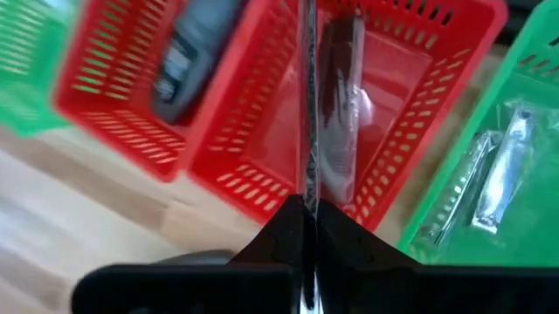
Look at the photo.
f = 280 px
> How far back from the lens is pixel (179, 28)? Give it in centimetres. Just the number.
18.5
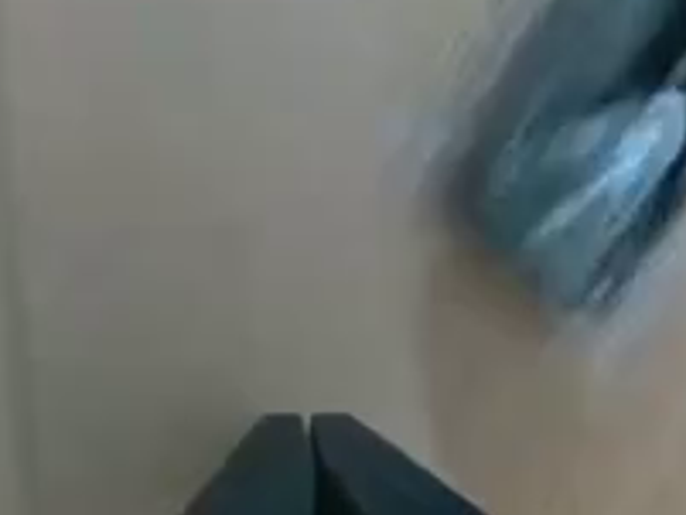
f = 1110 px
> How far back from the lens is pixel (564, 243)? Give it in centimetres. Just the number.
12.7
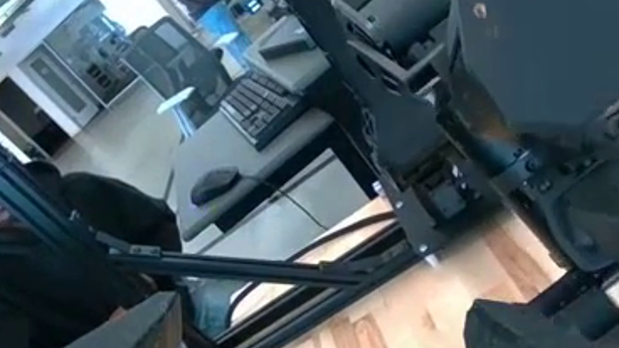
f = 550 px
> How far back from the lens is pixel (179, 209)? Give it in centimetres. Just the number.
112.2
